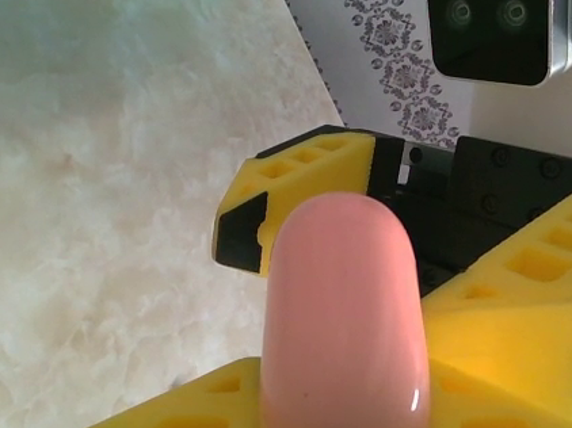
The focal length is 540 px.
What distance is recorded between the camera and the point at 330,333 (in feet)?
0.203

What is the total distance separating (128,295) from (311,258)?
0.251 metres

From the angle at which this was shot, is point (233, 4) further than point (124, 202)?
Yes

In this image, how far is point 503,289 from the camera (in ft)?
0.307

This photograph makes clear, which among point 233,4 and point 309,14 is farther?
point 309,14

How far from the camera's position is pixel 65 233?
0.279m

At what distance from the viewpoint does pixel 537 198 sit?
0.499 feet

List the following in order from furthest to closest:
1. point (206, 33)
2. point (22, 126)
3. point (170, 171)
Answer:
point (206, 33) > point (170, 171) > point (22, 126)

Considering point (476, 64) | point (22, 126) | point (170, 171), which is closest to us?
point (476, 64)

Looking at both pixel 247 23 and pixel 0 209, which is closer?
pixel 0 209

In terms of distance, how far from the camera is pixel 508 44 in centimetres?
14.0

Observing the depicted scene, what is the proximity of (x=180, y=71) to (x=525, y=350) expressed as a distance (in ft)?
1.161

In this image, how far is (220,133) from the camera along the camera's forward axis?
0.416 m

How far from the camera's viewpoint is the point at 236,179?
0.157m

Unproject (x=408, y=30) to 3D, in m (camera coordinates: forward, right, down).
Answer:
(0.634, 0.150, -0.225)

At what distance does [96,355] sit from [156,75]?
192 mm

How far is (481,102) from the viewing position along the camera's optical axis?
0.169 metres

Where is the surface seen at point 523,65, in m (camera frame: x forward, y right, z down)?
(0.140, 0.066, -0.041)

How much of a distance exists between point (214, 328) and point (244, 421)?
0.285 metres

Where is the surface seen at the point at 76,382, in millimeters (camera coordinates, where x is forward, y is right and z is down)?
(261, -97, 79)

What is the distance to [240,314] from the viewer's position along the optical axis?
0.373m

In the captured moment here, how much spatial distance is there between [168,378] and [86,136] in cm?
14.3

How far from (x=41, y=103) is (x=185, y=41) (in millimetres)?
152
